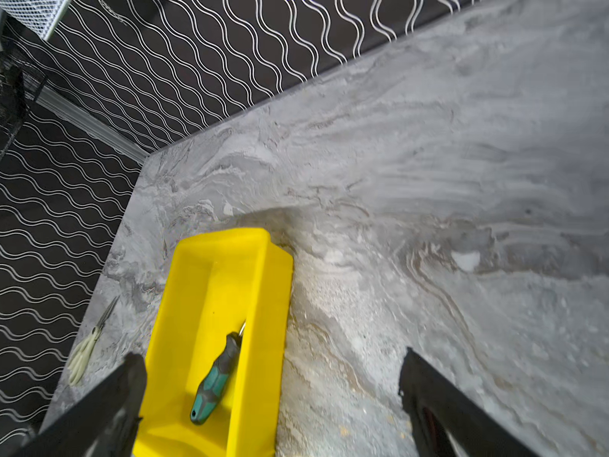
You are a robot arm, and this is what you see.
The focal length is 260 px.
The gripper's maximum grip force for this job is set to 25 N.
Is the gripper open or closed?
Open
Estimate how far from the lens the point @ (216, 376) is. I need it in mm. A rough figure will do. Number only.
305
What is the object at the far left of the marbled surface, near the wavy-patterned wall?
A tool with pale cream handles
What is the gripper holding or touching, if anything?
The gripper isn't holding anything.
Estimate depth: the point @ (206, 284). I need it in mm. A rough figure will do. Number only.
402
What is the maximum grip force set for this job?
25 N
